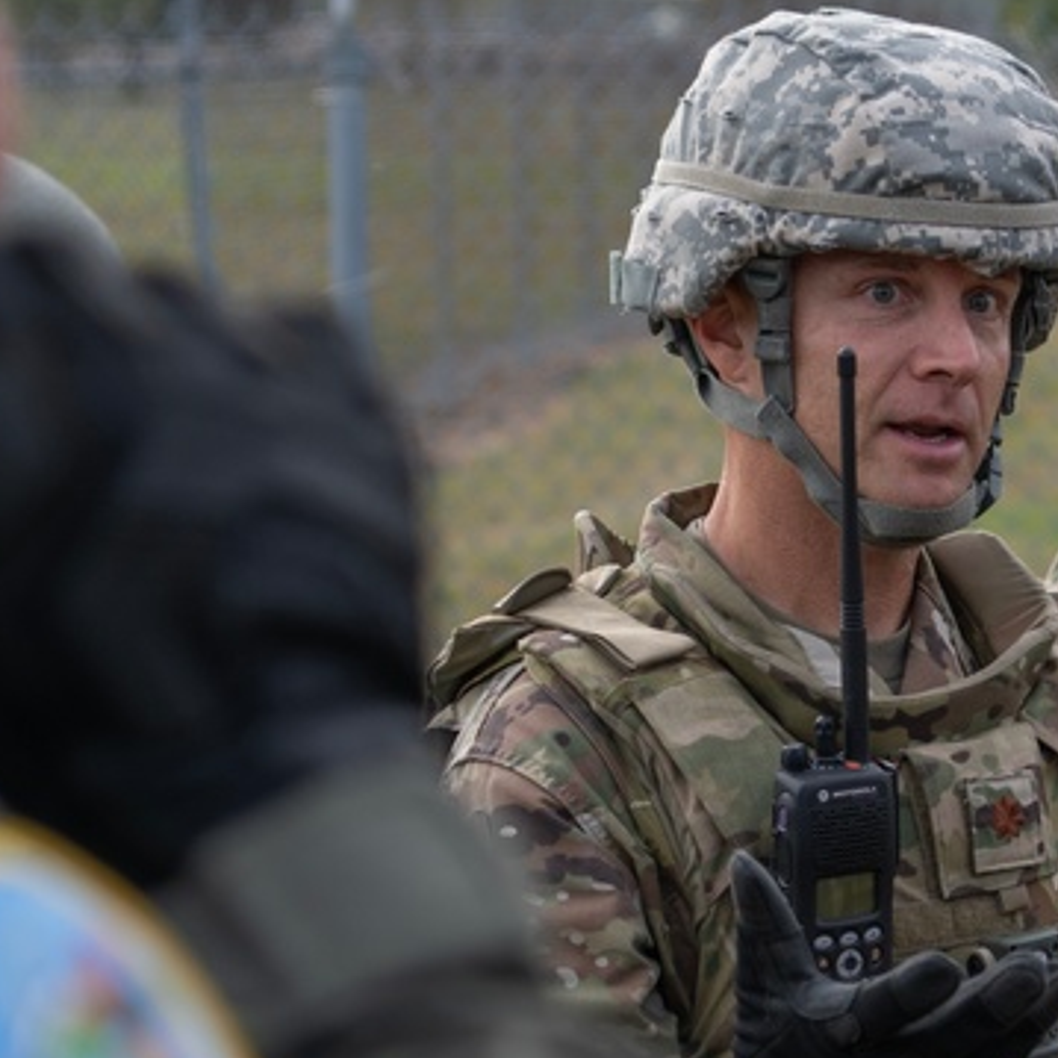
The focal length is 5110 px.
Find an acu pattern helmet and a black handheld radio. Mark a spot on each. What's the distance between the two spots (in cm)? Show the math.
Acu pattern helmet: at (853, 187), depth ≈ 267.4 cm
Black handheld radio: at (844, 782), depth ≈ 251.3 cm
Gap across the image ≈ 31.4 cm
Depth gap = 267.4 - 251.3 = 16.1 cm
Distance = sqrt(gap across the image^2 + depth gap^2) = sqrt(31.4^2 + 16.1^2) = 35.3 cm
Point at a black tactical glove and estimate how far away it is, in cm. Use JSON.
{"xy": [148, 540], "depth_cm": 159.6}
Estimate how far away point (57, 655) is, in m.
1.597
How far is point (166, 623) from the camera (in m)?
1.600
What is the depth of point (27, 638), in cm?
159.7
